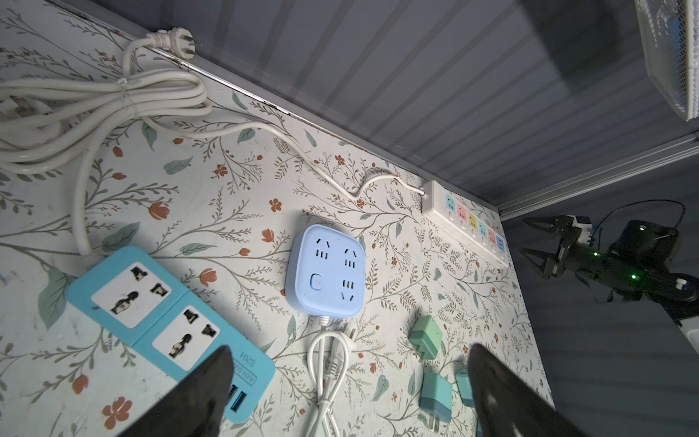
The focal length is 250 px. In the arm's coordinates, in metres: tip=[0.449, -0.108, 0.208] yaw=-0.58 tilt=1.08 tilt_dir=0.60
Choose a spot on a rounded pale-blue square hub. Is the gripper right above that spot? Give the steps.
Rounded pale-blue square hub: at (327, 276)
Going straight down, the gripper lands at: (228, 360)
Gap right in the picture ≈ 0.085 m
Gap up in the picture ≈ 0.081 m
Picture right, in the arm's axes = (cos(yaw), sin(yaw)) = (cos(-0.58), sin(-0.58)) = (0.836, -0.548)
Picture up, in the arm's axes = (-sin(yaw), cos(yaw)) = (0.548, 0.836)
Move = gap right × picture right + gap up × picture up = 0.085 × (0.836, -0.548) + 0.081 × (0.548, 0.836) = (0.115, 0.021) m
New position = tip + move = (0.449, -0.108) + (0.115, 0.021) = (0.564, -0.087) m
Length of the move = √(0.115² + 0.021²) = 0.117 m
Lined up (within 0.02 m)? 0.117 ≥ 0.02, so no
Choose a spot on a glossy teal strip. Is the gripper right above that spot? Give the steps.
Glossy teal strip: at (151, 314)
Going straight down, the gripper lands at: (228, 360)
Gap right in the picture ≈ -0.068 m
Gap up in the picture ≈ 0.029 m
Picture right, in the arm's axes = (cos(yaw), sin(yaw)) = (cos(-0.58), sin(-0.58)) = (0.836, -0.548)
Picture up, in the arm's axes = (-sin(yaw), cos(yaw)) = (0.548, 0.836)
Move = gap right × picture right + gap up × picture up = -0.068 × (0.836, -0.548) + 0.029 × (0.548, 0.836) = (-0.041, 0.062) m
New position = tip + move = (0.449, -0.108) + (-0.041, 0.062) = (0.408, -0.046) m
Length of the move = √((-0.041)² + 0.062²) = 0.074 m
Lined up (within 0.02 m)? 0.074 ≥ 0.02, so no
